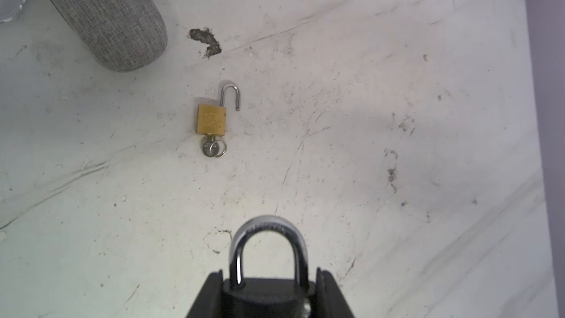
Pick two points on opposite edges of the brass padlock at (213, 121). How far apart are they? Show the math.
Physical span ≈ 6.4 cm
Edges: (203, 153), (226, 83)
Span in pixels = √((226 − 203)² + (153 − 83)²) = 74 px
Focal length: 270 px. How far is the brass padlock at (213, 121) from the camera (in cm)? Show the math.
Depth = focal length × physical span ÷ span in pixels = 270 × 6.4 ÷ 74 = 23.4 cm
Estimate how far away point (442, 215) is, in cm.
35.4
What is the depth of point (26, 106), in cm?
19.7
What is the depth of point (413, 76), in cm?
36.5
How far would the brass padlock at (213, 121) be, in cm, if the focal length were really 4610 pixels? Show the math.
Depth = focal length × physical span ÷ span in pixels = 4610 × 6.4 ÷ 74 = 398.7 cm
